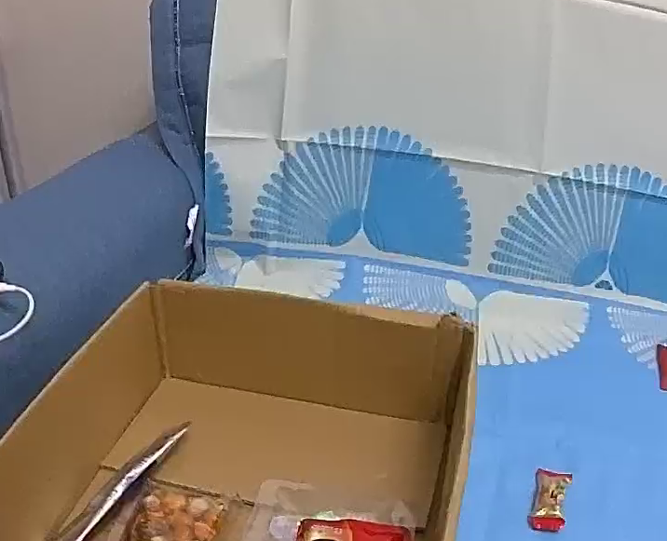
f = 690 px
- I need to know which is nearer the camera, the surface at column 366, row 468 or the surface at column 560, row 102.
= surface at column 366, row 468
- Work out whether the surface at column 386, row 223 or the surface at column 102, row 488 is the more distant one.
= surface at column 386, row 223
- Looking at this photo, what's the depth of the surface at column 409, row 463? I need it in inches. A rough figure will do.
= 21
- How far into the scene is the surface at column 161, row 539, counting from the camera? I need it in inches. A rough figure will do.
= 17
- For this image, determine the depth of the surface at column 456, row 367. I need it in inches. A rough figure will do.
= 22
